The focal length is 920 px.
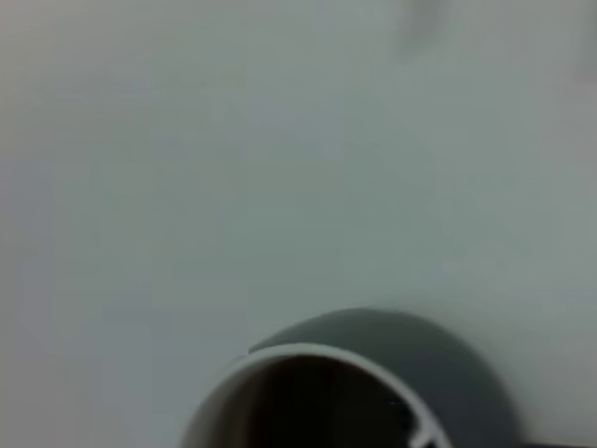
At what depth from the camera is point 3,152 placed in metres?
0.356

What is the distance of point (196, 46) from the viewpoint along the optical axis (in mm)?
323

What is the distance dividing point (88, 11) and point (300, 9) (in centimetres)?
8.8

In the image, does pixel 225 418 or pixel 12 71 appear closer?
pixel 225 418

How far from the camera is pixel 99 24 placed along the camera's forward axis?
0.340m

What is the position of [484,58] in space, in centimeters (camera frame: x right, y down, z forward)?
(5.4, -4.9, 27.8)

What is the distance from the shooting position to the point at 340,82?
0.298 metres

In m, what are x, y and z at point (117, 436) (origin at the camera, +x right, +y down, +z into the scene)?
(-0.068, 0.080, 0.343)

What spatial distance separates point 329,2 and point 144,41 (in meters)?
0.073

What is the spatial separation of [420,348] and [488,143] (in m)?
0.064

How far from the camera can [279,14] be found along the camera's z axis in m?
0.307

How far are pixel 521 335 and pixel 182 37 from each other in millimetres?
153

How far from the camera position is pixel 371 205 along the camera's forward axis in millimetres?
293

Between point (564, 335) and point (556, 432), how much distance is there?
2.8 cm

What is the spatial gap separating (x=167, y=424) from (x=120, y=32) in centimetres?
14.4

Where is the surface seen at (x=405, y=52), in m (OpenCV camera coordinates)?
(0.033, -0.053, 0.288)

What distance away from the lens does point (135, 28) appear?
333 mm

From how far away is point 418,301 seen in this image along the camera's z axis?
0.285 metres

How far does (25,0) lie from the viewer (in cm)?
35.5

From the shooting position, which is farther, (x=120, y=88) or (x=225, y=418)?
(x=120, y=88)
